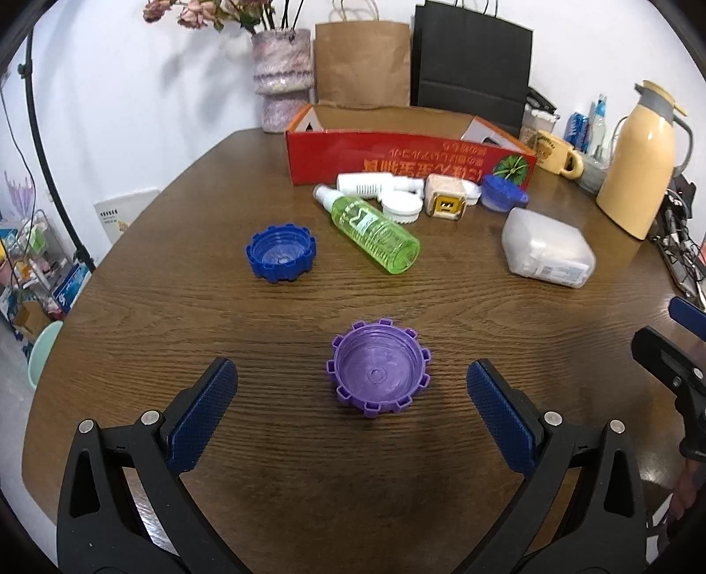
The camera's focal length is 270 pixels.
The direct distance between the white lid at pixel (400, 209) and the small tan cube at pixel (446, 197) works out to 5.0 cm.
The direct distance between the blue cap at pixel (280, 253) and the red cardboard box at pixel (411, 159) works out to 19.1 cm.
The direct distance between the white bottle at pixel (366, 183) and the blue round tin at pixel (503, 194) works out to 15.6 cm.
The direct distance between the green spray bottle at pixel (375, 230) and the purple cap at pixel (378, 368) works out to 10.5 cm.
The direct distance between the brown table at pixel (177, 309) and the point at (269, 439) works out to 12.5 cm.
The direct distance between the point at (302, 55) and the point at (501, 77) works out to 41.5 cm.
